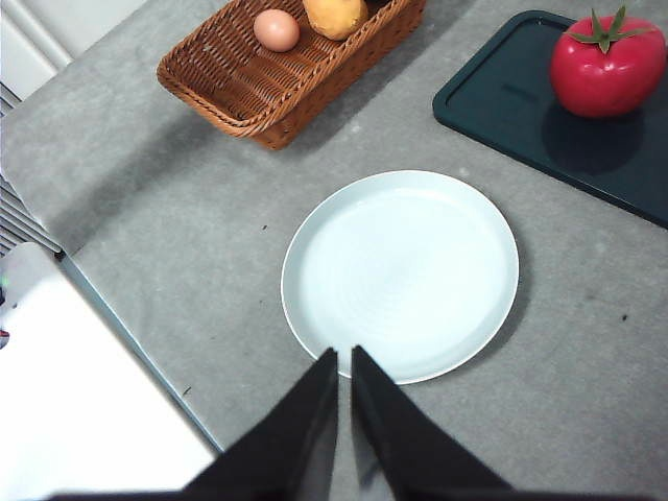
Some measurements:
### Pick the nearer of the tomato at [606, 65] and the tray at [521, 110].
Between the tomato at [606, 65] and the tray at [521, 110], the one closer to the camera is the tomato.

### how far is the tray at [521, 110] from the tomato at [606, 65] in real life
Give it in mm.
The real-world distance between the tomato at [606, 65] and the tray at [521, 110] is approximately 84 millimetres.

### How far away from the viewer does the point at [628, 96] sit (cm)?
The point at [628, 96] appears at a camera distance of 36.1 centimetres.

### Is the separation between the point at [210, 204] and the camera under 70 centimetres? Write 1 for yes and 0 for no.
1

